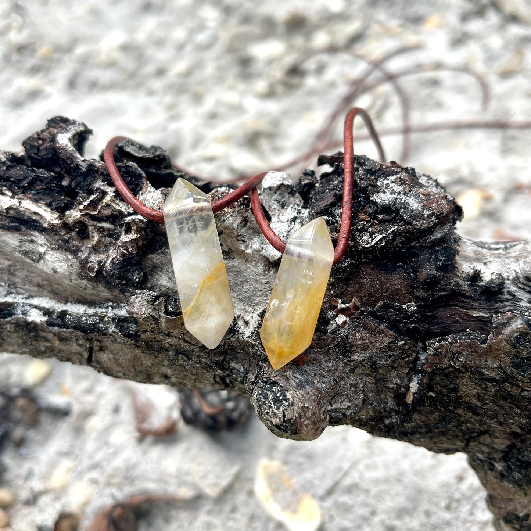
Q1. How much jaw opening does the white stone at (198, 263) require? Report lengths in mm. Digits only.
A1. 10

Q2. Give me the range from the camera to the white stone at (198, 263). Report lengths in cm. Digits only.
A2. 14.9

